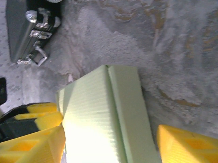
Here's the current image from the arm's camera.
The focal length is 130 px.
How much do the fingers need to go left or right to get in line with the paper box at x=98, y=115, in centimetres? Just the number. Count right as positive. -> -1.1
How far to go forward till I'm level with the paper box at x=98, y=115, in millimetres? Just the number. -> 32
